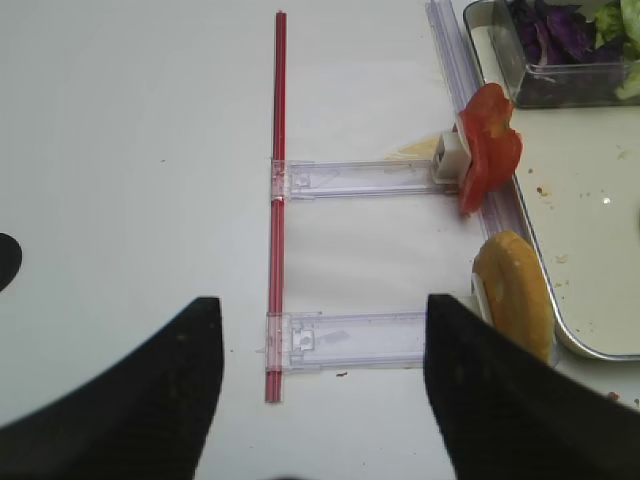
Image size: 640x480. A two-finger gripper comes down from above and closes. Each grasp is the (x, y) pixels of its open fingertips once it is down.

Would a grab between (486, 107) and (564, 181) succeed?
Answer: No

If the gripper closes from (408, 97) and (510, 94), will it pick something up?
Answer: No

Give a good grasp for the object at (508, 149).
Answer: [[414, 148], [524, 146]]

